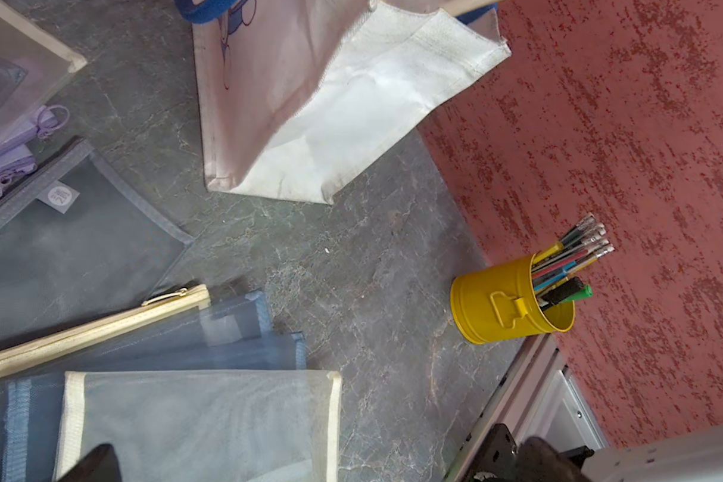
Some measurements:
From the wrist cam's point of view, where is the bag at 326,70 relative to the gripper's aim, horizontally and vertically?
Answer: right by 0.2in / up by 2.3in
